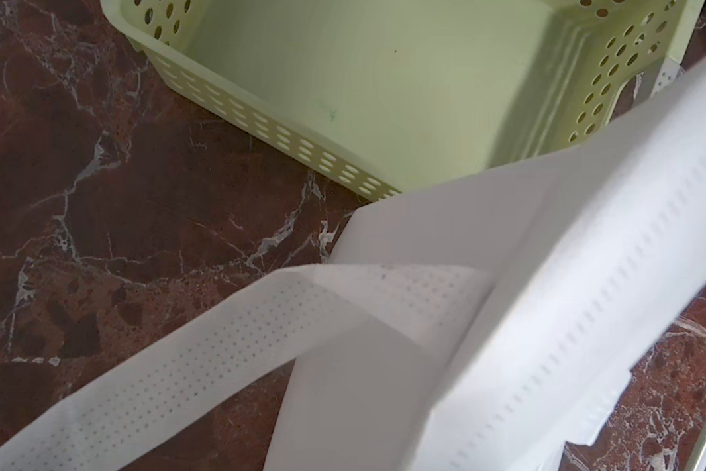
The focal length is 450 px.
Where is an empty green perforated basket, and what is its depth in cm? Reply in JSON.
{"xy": [365, 14], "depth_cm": 31.9}
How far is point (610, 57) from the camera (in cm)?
31.8
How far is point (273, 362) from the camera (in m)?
0.127
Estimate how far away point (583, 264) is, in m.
0.076
